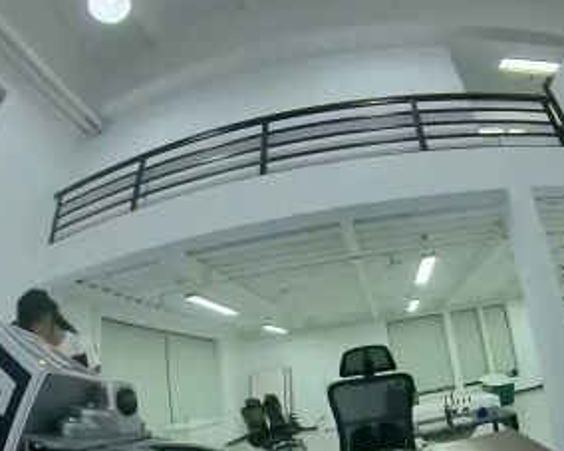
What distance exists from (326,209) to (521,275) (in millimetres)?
1683

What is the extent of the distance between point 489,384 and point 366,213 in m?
4.656

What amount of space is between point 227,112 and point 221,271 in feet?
6.164

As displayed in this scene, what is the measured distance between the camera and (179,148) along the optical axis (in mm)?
3602

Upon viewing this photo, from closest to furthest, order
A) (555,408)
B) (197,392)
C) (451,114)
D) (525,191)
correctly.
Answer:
(555,408), (525,191), (451,114), (197,392)

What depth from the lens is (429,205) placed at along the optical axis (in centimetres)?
238.8

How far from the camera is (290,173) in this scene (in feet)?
8.837

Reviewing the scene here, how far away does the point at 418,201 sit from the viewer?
7.611ft

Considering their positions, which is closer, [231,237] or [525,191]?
[525,191]

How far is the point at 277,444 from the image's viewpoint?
15.561ft

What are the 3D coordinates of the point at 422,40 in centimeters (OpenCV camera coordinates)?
(151.2, -243.2, 346.0)

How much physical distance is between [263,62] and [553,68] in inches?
182.59

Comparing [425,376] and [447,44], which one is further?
[425,376]

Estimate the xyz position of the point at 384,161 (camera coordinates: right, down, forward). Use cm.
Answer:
(79.7, -54.8, 244.9)

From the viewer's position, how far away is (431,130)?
8.908ft

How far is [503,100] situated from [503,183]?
130.9 centimetres

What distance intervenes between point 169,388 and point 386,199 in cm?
552.5

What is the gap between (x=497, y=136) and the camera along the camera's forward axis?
2472mm

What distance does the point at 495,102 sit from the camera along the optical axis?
2.722m

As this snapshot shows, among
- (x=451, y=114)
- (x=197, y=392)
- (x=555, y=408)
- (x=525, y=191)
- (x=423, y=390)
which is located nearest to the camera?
(x=555, y=408)

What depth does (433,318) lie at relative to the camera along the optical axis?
5.375 m

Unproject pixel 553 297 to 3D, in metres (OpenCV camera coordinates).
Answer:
(1.926, 0.431, 1.552)

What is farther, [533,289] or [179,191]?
[179,191]
